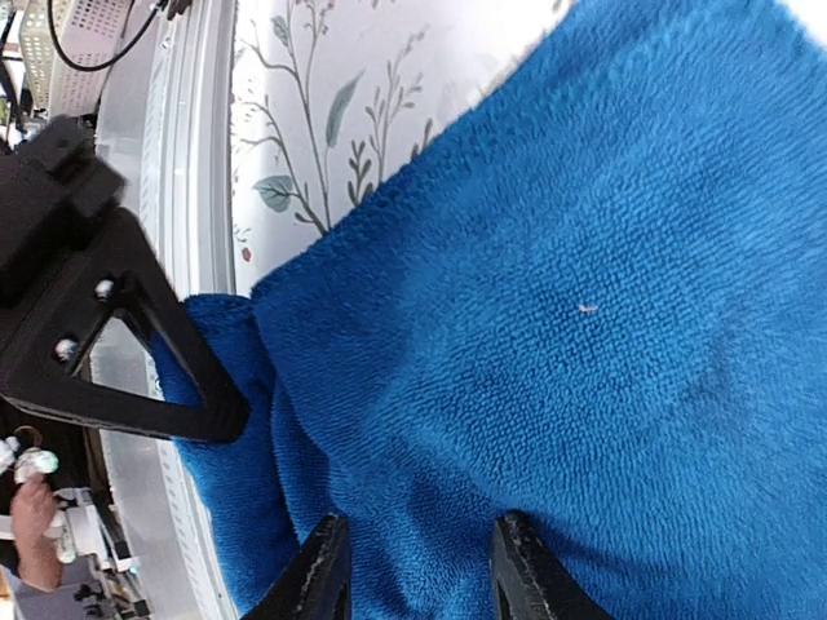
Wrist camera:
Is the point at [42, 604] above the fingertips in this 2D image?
No.

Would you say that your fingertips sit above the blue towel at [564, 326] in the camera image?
No.

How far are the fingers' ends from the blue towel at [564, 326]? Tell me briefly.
Measured from the fingertips, the blue towel at [564, 326] is 6 centimetres away.

